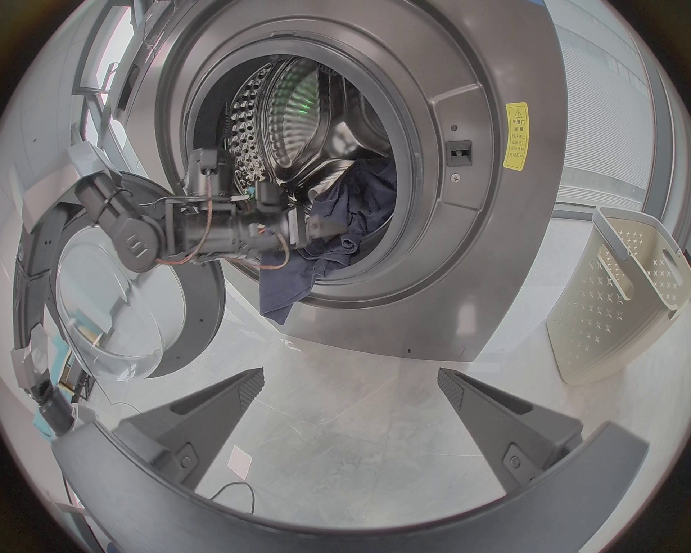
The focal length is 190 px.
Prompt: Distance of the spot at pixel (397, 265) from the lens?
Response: about 23.4 cm

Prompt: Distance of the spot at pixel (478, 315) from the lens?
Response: about 24.7 cm

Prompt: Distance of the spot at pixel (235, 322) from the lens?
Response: about 76.4 cm

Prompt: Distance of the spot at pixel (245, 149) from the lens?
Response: about 39.7 cm

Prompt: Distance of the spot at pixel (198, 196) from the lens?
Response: about 16.1 cm

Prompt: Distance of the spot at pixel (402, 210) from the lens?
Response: about 17.5 cm

